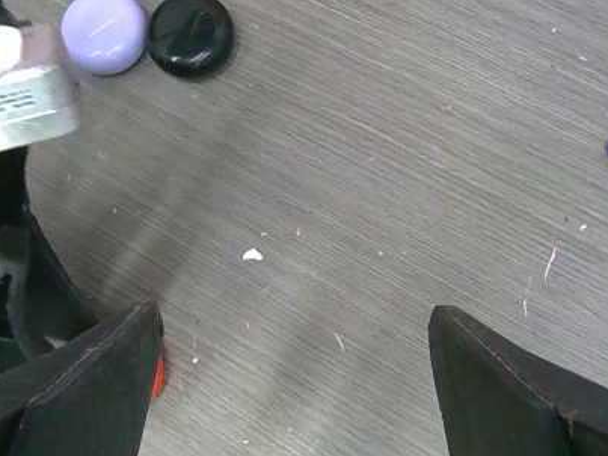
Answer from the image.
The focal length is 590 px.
Operator: what depth is pixel [172, 64] at
Measure in millimeters. Roughly is fine.
Robot: Pixel [172, 64] sits about 321 mm away.
Operator: Given 500 mm, is pixel [325, 175] nearer the camera than that? Yes or no?
Robot: yes
Operator: Between pixel [561, 168] and pixel [288, 314], what's the distance in millimeters? Roughly is fine.
Robot: Roughly 160 mm in a straight line.
Operator: what depth is pixel [561, 168] at
Measure in millimeters. Roughly is fine.
Robot: Looks like 306 mm.
